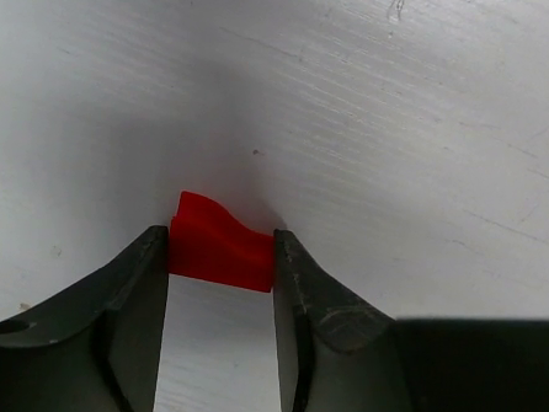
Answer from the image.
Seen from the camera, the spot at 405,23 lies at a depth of 0.121 meters.
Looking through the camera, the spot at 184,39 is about 0.122 meters away.
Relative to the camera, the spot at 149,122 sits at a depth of 0.133 meters.
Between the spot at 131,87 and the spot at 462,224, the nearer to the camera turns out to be the spot at 131,87.
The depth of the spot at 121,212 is 0.148 meters.
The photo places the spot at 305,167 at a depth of 0.140 meters.
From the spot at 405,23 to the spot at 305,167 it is 0.046 meters.
